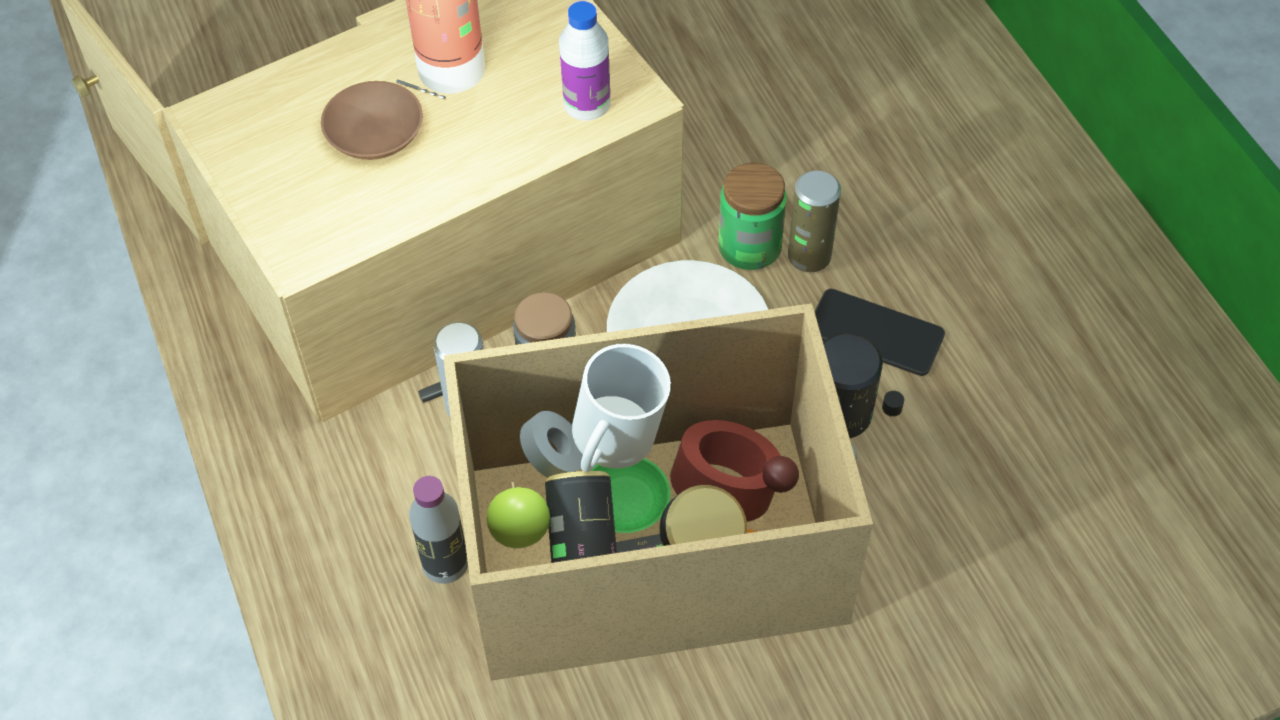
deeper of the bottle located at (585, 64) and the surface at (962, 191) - The surface at (962, 191)
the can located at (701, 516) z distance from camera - 1.7 m
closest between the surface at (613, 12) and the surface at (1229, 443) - The surface at (1229, 443)
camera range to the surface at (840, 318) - 1.9 m
